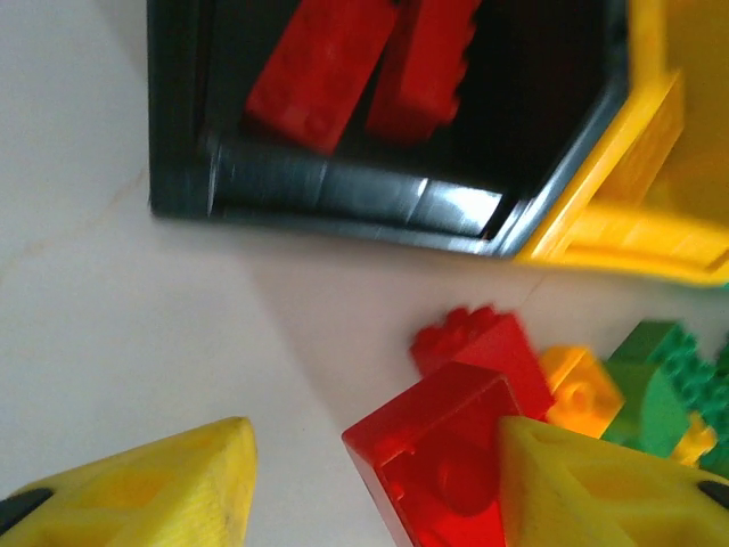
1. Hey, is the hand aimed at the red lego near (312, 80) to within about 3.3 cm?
Nope.
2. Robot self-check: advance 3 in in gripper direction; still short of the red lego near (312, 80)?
Yep.
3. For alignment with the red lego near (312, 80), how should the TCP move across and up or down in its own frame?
Left: 1.9 cm / up: 6.5 cm.
